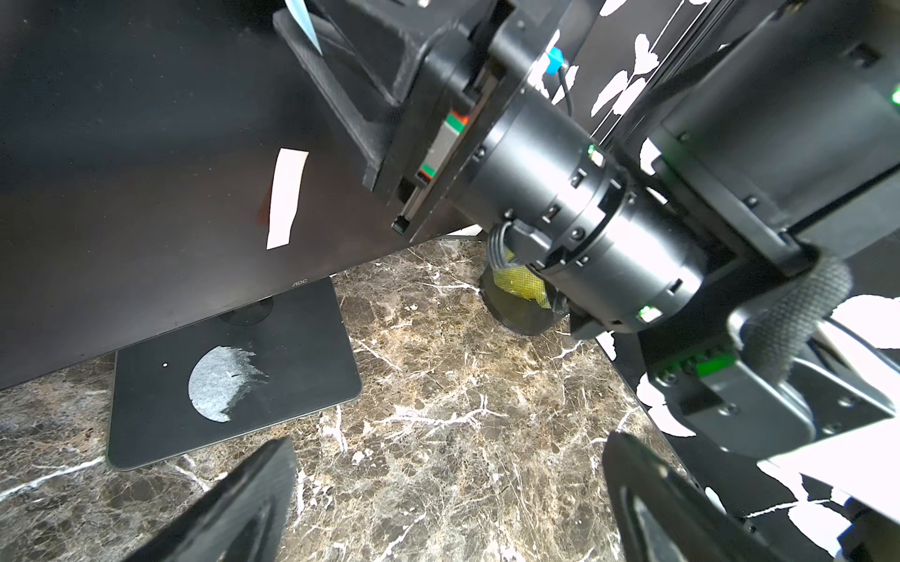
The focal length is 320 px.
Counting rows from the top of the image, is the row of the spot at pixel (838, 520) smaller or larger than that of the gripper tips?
larger
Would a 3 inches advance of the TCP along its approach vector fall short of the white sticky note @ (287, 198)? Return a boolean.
true
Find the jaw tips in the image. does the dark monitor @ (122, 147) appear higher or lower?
higher
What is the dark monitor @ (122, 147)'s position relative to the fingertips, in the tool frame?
left 6.4 inches, then up 2.8 inches, then forward 4.2 inches
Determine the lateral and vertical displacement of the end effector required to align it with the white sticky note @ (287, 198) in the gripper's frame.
left 4.6 inches, then up 1.1 inches
